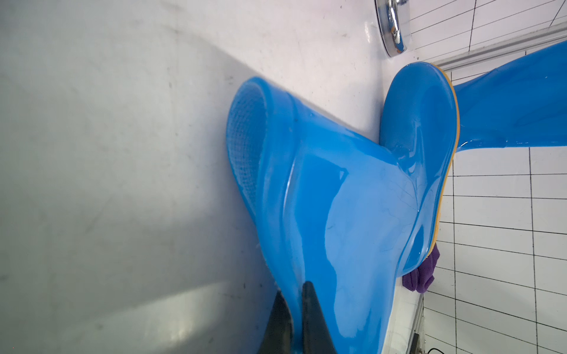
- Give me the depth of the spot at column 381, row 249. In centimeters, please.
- The distance between the lens and the spot at column 381, row 249 is 16.1 centimeters.
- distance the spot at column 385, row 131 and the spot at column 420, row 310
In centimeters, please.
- Taking depth into account, the spot at column 385, row 131 and the spot at column 420, row 310 are 64.0 centimeters apart.
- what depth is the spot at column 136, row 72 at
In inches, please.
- Relative to the camera, the spot at column 136, row 72 sits at a depth of 2.2 inches.
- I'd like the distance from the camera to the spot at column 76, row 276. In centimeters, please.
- Seen from the camera, the spot at column 76, row 276 lies at a depth of 4.8 centimeters.
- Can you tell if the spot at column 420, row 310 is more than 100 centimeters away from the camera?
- No.
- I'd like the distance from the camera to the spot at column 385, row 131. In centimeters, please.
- The z-distance from the camera to the spot at column 385, row 131 is 23.9 centimeters.
